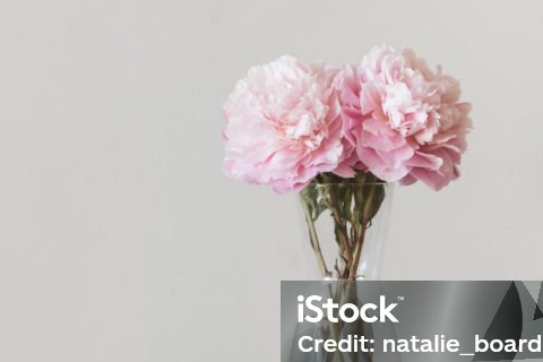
Input: What's the spatial distance between the peony bloom at (404, 118) and the bouquet of pink flower at (345, 189)?
Output: 0.08 metres
Input: Work out how far the bouquet of pink flower at (345, 189) is from the camera's viewpoint.
Output: 1.51 metres
Input: What's the as-the-crow-flies distance from the spot at pixel (14, 182) to the spot at pixel (172, 328)?
Output: 0.19 metres
Input: How much greater is the camera distance to the spot at pixel (172, 328) than to the peony bloom at (404, 118)?
Output: 0.24 metres
Input: Quick one: depth of the spot at pixel (204, 145)?
Output: 1.71 metres
Input: Is the spot at pixel (260, 294) out past 3 metres from the camera?
Output: no
Input: What's the z-distance of the spot at pixel (14, 182) from the camera?
Output: 1.70 metres
